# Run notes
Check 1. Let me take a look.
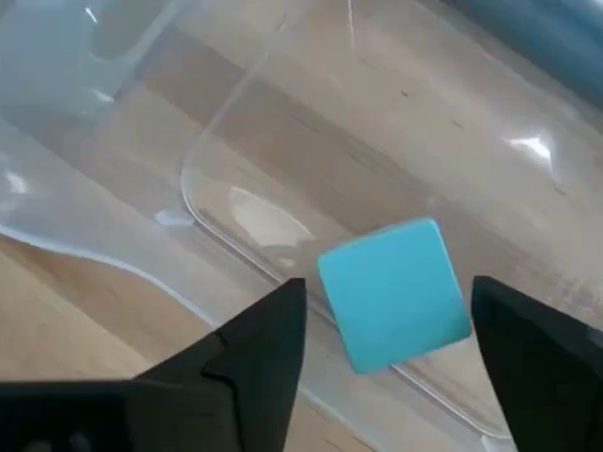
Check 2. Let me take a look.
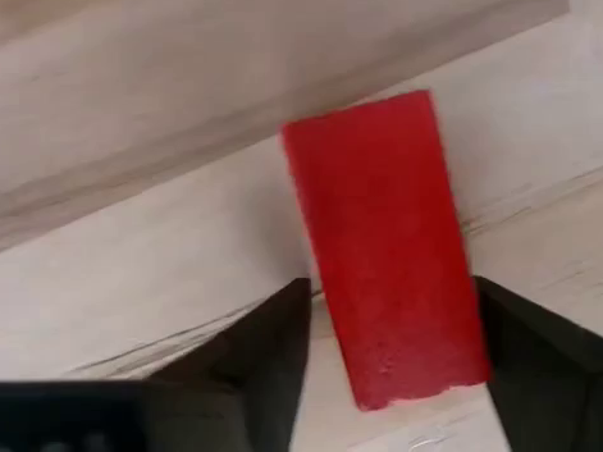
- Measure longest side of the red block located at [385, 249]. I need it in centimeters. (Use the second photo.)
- Best guess, 6.0 cm.
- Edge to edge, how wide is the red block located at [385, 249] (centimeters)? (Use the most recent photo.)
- Looks like 2.9 cm.
